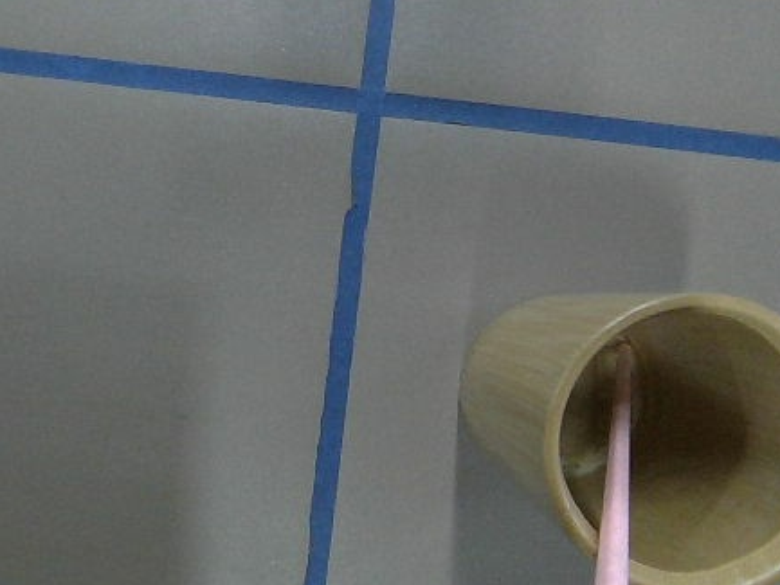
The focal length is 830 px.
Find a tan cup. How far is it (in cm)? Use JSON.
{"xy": [743, 443], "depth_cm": 26.3}
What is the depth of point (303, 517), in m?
0.347
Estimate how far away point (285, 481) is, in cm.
34.7
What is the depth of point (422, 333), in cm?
34.5
